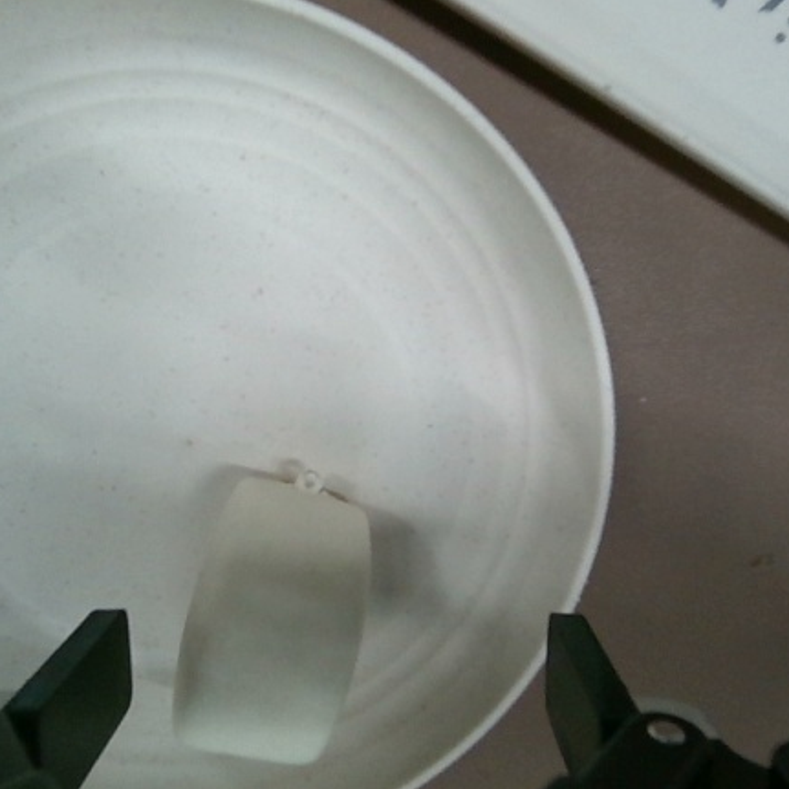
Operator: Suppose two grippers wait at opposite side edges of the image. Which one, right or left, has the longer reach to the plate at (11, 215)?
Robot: Right.
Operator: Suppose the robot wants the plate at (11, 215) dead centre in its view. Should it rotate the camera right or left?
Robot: Left.
